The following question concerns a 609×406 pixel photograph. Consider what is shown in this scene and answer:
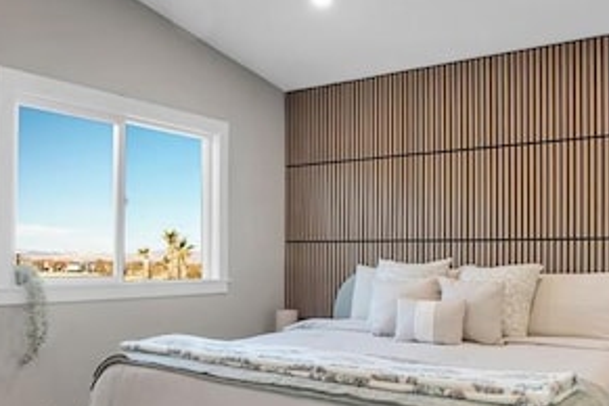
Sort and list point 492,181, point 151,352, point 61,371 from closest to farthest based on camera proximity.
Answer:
point 151,352 → point 61,371 → point 492,181

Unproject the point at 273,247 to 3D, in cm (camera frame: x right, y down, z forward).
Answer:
(-26, 38, 533)

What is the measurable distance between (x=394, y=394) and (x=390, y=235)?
276 cm

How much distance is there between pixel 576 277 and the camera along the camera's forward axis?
12.4 ft

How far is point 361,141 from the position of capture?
16.7 feet

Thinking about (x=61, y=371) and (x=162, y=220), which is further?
(x=162, y=220)

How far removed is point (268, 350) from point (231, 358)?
9.7 inches

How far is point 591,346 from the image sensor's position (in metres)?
3.27

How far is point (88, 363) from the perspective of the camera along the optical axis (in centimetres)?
389

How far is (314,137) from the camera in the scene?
211 inches

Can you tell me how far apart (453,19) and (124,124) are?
2171 millimetres

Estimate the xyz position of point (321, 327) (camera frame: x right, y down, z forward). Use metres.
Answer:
(0.11, 0.80, 4.10)

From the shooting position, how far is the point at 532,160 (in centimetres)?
430

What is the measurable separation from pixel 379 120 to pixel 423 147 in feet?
1.42

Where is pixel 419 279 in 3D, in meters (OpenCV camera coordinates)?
(0.70, 0.47, 3.95)

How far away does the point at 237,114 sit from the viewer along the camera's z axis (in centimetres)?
506

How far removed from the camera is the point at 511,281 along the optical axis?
379cm

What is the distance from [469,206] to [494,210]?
7.3 inches

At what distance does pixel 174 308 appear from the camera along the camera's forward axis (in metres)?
4.45

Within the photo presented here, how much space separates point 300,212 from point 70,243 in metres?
1.99

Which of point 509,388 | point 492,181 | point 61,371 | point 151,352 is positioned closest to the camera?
point 509,388

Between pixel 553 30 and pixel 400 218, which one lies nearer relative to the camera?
pixel 553 30

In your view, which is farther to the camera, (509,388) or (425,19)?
(425,19)
